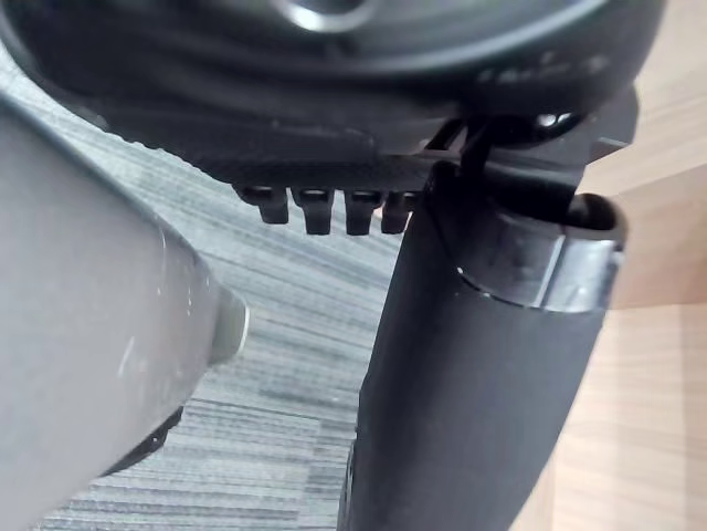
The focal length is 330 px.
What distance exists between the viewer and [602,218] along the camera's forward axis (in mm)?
45

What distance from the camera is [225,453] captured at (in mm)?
430

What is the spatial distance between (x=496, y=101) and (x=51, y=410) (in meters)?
0.090

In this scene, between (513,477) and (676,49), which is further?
(676,49)

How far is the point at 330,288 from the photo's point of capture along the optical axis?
537mm

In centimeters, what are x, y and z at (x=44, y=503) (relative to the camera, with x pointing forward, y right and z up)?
(6.5, -6.5, -4.4)

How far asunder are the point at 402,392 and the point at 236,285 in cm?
45.6

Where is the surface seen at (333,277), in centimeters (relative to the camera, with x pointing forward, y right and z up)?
(54.1, -5.5, 0.8)

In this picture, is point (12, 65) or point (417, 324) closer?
point (417, 324)

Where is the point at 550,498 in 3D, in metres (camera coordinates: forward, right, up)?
(0.611, 0.341, -0.400)

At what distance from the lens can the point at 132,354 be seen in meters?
0.083

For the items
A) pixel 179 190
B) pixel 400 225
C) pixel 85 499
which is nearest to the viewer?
pixel 400 225

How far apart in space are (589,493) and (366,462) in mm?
726

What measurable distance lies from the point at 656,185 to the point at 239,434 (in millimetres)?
553

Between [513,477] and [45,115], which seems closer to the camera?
[513,477]

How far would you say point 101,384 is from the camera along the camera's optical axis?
2.86 inches

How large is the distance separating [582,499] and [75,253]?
0.780 metres

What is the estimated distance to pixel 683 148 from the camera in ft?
0.929

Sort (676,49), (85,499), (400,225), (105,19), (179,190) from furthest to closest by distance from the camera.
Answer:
(179,190)
(85,499)
(676,49)
(400,225)
(105,19)

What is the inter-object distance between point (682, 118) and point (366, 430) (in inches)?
14.31

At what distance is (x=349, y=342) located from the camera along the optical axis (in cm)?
54.0

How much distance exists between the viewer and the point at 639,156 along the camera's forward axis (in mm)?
304

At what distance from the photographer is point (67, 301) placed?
62 mm
